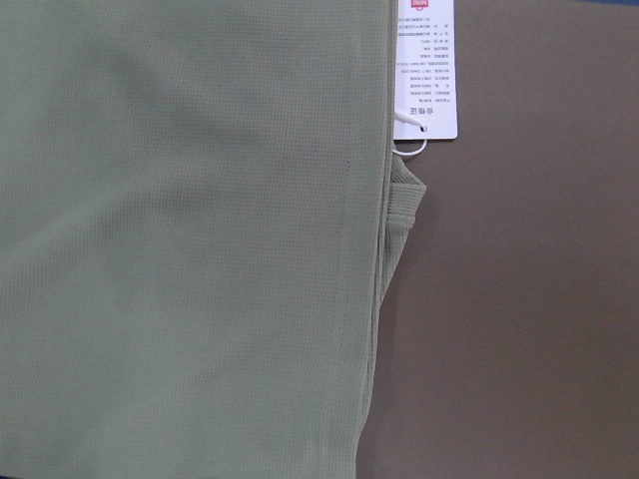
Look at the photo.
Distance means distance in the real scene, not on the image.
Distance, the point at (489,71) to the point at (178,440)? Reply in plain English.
The point at (489,71) and the point at (178,440) are 28.8 cm apart.

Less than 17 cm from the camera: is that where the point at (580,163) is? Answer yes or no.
No

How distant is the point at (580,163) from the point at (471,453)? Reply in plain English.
A string stretched from the point at (471,453) to the point at (580,163) would measure 18.3 cm.

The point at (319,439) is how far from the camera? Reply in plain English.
The estimated depth of the point at (319,439) from the camera is 26.3 cm.

